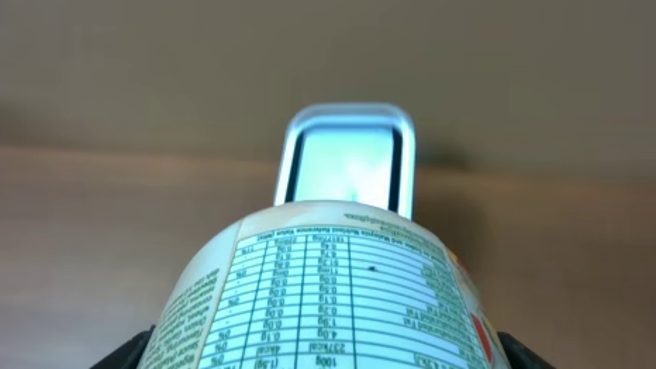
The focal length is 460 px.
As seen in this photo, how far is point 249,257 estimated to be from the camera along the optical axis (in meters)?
0.081

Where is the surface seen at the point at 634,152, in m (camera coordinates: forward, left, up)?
(0.354, -0.238, 0.025)

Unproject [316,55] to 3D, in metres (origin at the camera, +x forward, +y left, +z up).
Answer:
(0.356, 0.009, 0.100)

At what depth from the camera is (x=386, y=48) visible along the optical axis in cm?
33.8

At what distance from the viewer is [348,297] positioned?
0.069 m

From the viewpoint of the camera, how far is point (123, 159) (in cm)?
46.3

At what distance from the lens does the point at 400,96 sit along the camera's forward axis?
0.366m

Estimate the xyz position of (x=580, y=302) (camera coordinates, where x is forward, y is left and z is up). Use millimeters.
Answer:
(288, -160, -75)

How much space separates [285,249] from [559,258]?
28.9cm

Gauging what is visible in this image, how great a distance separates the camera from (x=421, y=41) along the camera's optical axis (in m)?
0.328

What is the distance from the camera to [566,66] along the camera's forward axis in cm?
31.7

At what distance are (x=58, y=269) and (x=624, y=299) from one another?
41.9 cm

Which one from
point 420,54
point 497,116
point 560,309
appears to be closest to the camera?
point 560,309

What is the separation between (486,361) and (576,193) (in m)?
0.324

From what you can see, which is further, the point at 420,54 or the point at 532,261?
the point at 420,54

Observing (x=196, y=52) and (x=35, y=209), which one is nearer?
(x=196, y=52)

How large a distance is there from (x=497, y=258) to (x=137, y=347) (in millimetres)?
283

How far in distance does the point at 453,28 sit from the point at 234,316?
0.969ft

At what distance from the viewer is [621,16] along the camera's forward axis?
285 millimetres

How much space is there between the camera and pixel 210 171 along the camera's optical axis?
432 mm

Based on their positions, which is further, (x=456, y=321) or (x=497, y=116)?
(x=497, y=116)

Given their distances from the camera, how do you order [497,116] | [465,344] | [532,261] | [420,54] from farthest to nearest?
[497,116], [420,54], [532,261], [465,344]

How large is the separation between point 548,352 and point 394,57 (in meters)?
0.223
